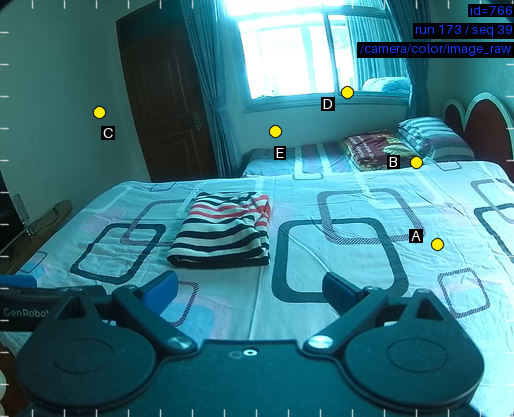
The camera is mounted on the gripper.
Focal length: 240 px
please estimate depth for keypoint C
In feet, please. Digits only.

5.8

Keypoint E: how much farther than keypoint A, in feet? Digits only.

5.5

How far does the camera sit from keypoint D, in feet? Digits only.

6.1

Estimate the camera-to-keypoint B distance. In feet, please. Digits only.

4.3

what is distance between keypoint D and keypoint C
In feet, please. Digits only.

7.6

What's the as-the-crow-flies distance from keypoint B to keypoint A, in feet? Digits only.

4.0

